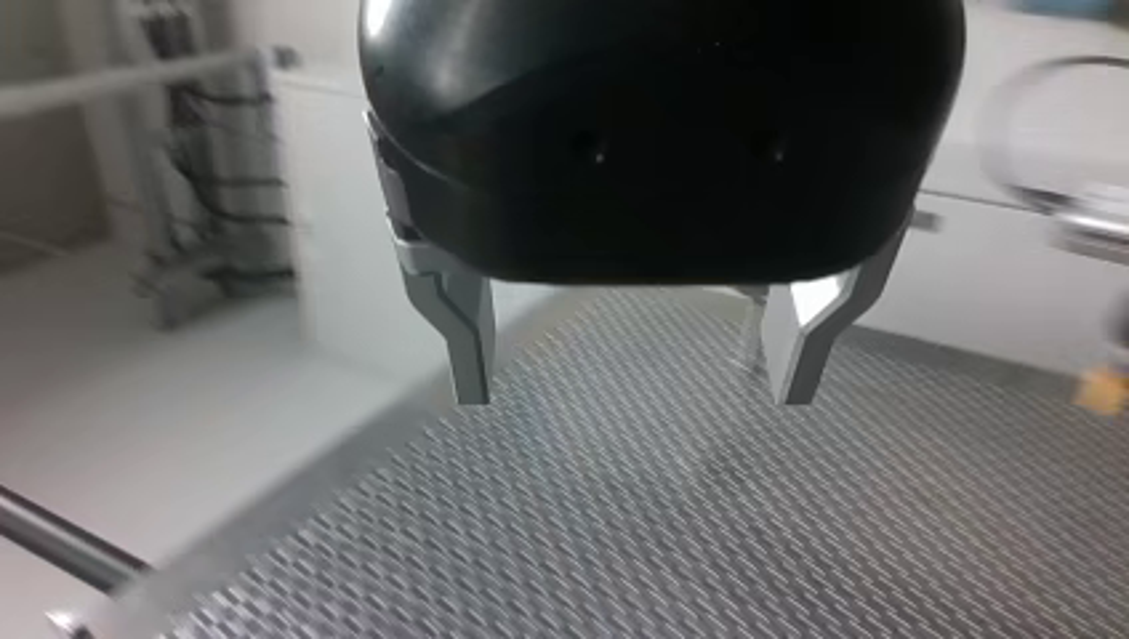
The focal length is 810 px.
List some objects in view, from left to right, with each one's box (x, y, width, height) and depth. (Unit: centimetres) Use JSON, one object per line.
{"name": "metal pole", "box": [0, 487, 149, 107], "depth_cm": 57.2}
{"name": "metal pole", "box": [0, 51, 258, 69], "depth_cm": 201.4}
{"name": "metal equipment stand", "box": [0, 51, 264, 585], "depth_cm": 57.9}

